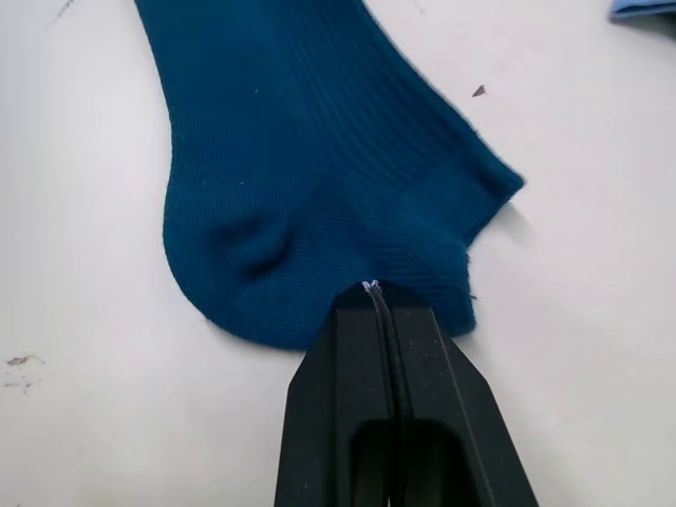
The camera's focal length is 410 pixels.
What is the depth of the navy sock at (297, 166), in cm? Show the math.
Physical size ~ 9.2 cm
Opposite edges: (170, 178), (488, 150)
Apparent size = sqrt((488 - 170)**2 + (178 - 150)**2) = 319 px
Distance = focal length * physical size / apparent size = 410 * 9.2 / 319 = 11.8 cm
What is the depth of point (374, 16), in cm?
15.4
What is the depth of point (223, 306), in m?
0.10
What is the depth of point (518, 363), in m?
0.10
